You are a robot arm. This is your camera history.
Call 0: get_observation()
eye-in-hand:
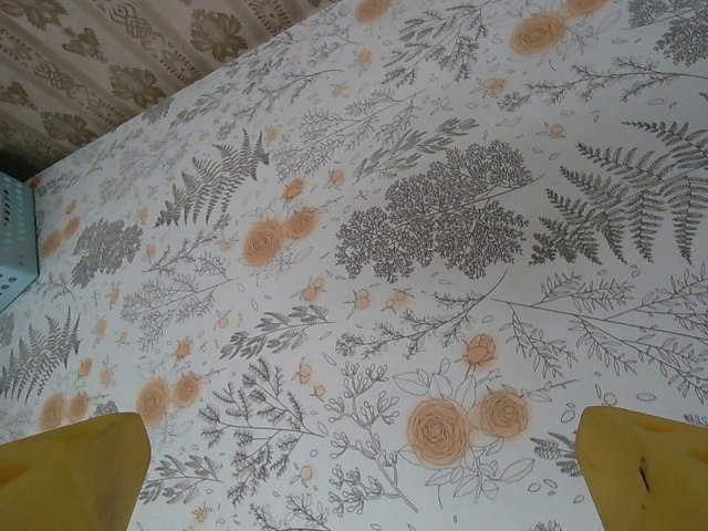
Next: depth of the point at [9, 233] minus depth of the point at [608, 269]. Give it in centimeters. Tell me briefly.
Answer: Close to 29.1 centimeters.
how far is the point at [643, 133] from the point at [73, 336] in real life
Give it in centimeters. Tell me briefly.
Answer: Just about 55.6 centimeters.
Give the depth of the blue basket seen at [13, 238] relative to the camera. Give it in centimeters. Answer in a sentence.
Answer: The blue basket seen at [13, 238] sits about 54.5 centimeters away.
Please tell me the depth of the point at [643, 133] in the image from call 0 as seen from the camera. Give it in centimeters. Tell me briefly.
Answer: Close to 27.0 centimeters.
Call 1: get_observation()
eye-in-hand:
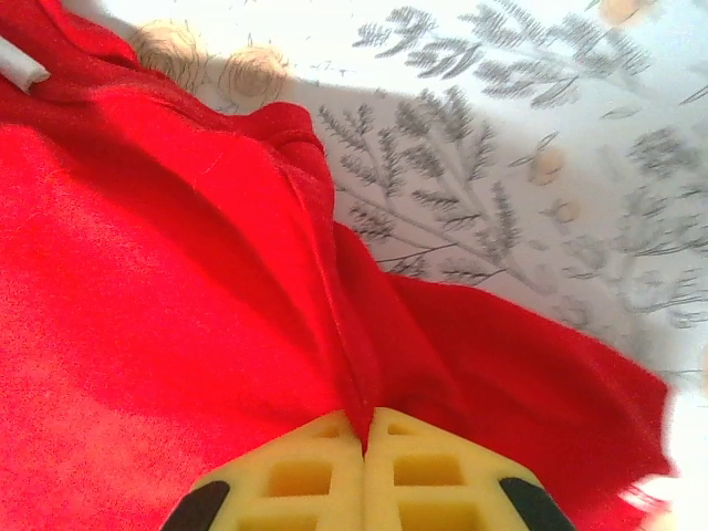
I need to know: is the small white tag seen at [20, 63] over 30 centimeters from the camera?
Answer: No.
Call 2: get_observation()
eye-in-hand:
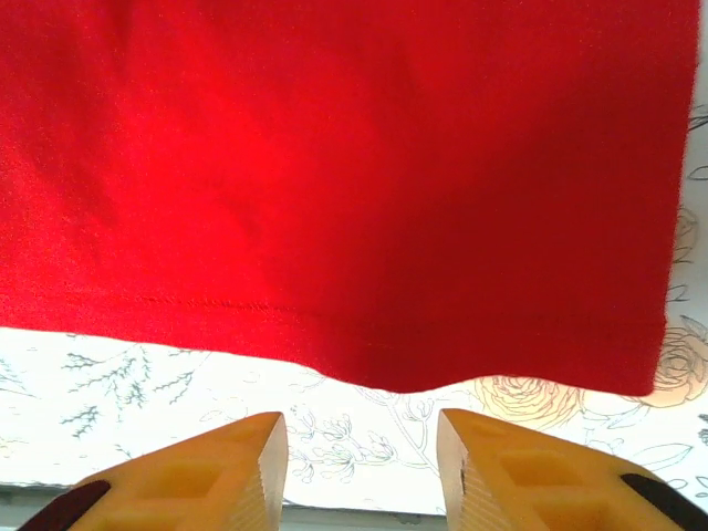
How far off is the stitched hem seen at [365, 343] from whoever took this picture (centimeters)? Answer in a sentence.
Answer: The camera is 13.6 centimeters from the stitched hem seen at [365, 343].
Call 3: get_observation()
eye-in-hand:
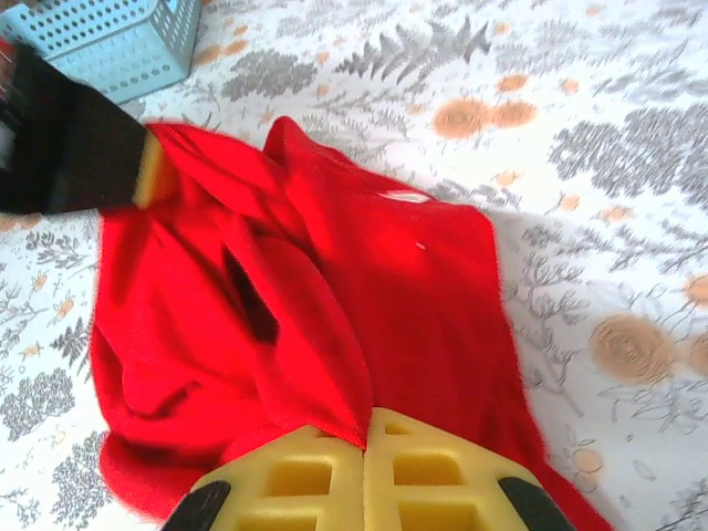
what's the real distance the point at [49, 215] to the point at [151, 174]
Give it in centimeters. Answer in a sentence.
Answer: That's roughly 4.5 centimeters.
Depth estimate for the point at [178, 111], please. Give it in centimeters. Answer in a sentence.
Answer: That's 50.0 centimeters.
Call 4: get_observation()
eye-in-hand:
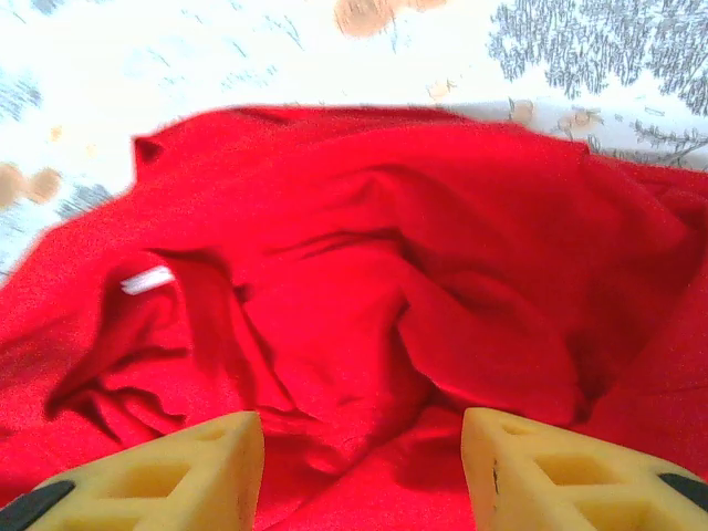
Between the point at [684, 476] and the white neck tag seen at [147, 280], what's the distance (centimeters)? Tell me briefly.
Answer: Roughly 21.6 centimeters.
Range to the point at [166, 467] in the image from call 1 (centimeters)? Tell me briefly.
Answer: Maybe 13.6 centimeters.
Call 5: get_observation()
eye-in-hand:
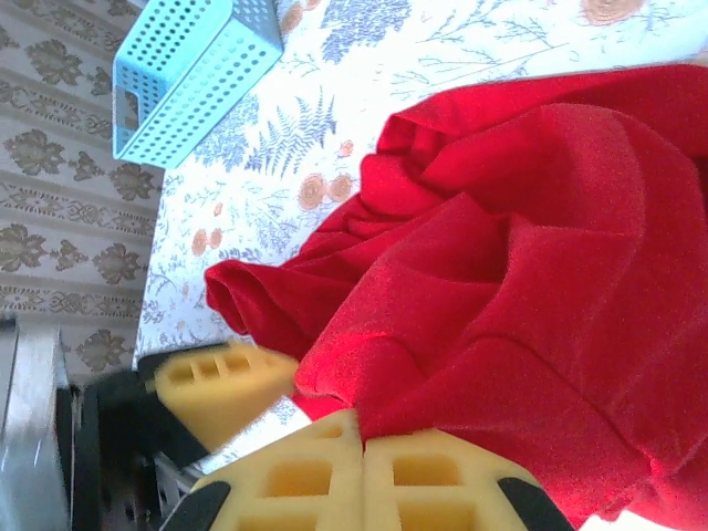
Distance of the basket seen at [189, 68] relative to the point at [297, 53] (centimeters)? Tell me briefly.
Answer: Best guess: 12.5 centimeters.
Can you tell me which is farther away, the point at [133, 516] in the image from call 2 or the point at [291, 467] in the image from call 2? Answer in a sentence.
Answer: The point at [291, 467] in the image from call 2 lies farther out.
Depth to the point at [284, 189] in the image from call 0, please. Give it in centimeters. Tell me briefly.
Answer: Approximately 40.0 centimeters.
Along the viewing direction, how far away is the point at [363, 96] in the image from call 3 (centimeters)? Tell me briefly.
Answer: Depth: 41.3 centimeters.
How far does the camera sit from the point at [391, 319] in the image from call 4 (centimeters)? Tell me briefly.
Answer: Close to 19.1 centimeters.
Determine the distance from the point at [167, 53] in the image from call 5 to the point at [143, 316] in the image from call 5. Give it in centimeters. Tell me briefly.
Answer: Around 42.2 centimeters.
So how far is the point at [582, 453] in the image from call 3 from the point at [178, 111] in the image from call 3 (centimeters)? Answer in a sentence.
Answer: It comes to 51.0 centimeters.
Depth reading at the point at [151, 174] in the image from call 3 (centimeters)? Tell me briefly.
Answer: Approximately 20.3 centimeters.
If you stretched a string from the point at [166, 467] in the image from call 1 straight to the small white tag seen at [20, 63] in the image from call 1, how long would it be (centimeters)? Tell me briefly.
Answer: Roughly 14.5 centimeters.
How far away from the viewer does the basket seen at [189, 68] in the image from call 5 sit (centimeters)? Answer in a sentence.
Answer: It's roughly 49.5 centimeters from the lens.
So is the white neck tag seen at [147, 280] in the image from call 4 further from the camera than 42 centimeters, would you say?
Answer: No.
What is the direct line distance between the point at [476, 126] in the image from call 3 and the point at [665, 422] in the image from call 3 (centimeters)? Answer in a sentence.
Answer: I'd say 24.2 centimeters.
